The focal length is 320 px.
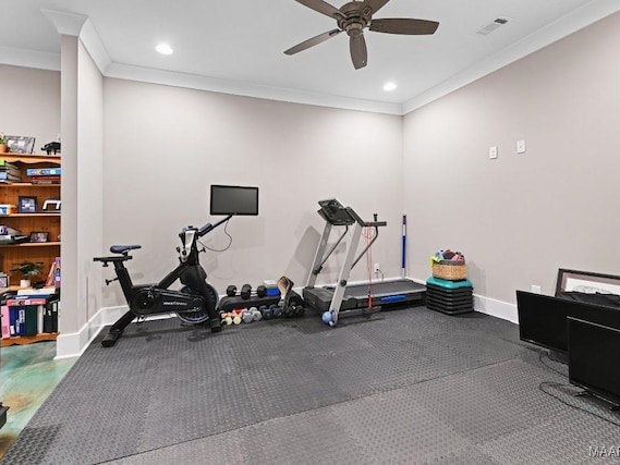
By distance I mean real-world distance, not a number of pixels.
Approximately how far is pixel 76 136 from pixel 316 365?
3095 millimetres

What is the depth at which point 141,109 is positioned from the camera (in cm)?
404

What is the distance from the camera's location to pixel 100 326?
3.77 metres

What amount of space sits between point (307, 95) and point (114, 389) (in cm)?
432

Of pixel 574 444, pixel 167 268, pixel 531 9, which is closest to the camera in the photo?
pixel 574 444

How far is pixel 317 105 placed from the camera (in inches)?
195

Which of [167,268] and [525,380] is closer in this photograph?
[525,380]

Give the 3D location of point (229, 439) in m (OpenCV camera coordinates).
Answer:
(-0.47, 1.20, 1.86)

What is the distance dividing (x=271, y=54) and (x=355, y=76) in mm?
1230

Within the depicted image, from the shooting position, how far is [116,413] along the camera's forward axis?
212 cm

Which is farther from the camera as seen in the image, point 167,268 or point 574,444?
point 167,268

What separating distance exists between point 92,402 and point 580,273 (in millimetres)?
4350

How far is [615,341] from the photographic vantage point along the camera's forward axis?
6.78ft

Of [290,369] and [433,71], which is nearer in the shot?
[290,369]

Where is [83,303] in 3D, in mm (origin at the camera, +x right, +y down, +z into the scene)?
(-2290, 715, 3254)

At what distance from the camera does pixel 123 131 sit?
3963 mm

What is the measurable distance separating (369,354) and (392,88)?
3801 mm

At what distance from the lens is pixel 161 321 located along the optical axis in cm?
400

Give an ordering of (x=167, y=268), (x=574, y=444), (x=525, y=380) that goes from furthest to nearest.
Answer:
(x=167, y=268)
(x=525, y=380)
(x=574, y=444)

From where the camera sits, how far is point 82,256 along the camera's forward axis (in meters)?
3.19

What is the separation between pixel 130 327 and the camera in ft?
12.3

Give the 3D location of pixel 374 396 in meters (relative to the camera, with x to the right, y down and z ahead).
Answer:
(0.46, 1.18, 2.30)

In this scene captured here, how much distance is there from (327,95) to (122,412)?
182 inches
